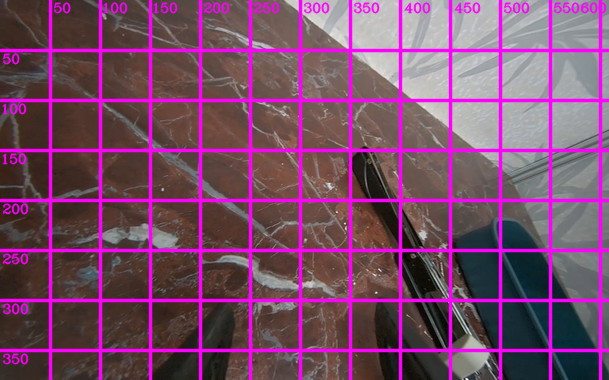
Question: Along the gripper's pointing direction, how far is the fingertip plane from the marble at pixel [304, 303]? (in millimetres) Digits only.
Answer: 66

